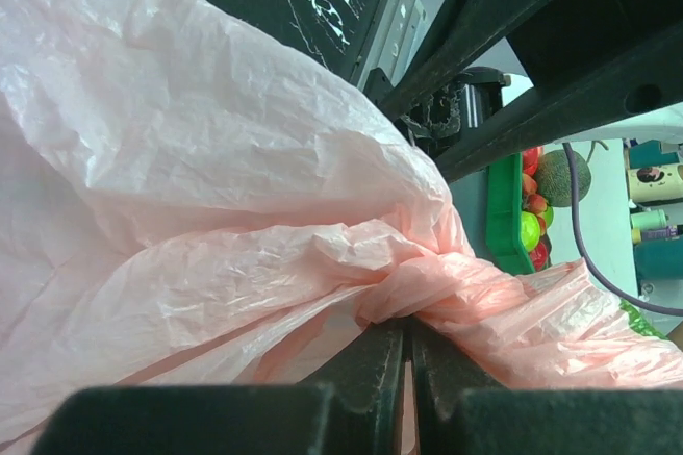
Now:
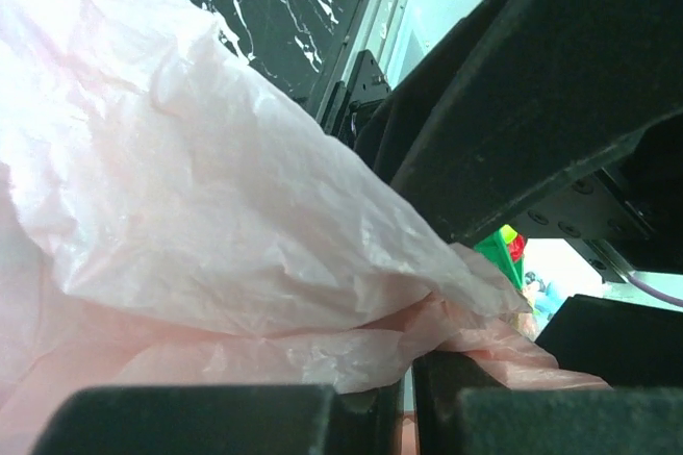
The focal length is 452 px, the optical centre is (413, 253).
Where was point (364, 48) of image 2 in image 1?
[377, 66]
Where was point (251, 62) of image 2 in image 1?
hidden
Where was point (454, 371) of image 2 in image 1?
on the gripper
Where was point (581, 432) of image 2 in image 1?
on the gripper
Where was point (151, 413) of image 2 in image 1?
on the gripper
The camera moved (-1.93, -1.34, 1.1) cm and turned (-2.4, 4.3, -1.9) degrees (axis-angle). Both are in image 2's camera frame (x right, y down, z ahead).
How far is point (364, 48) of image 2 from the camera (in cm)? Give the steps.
Match in image 1: (377, 66)
Lens distortion: small
With the camera's turn undone = (377, 66) rotated by (2.4, -4.3, 1.9) degrees = (348, 40)
Disparity in x = 348 - 364 = -16 px
Pixels from centre = 348 - 413 = -65 px
Depth = (focal length * move right - pixels from centre * move ahead) / disparity = (452 * (-1.93) - (-65) * 1.1) / (-16) = (-872.36 - (-71.5)) / (-16) = -800.86 / (-16) = 50.1 cm
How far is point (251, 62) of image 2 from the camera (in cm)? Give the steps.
Match in image 1: hidden, so can't triangulate
Estimated depth ~ 33.2 cm
